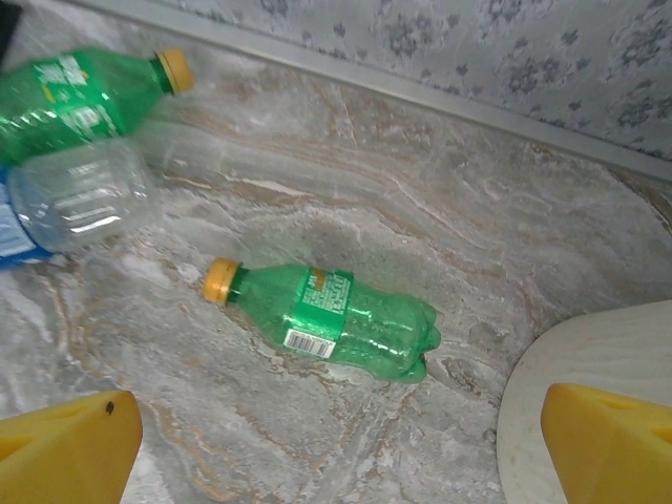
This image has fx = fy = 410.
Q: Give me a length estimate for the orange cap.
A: 3cm.
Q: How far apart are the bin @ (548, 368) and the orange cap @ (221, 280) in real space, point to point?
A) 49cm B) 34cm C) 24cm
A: C
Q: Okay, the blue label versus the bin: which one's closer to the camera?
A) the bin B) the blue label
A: B
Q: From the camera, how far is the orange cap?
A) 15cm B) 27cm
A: B
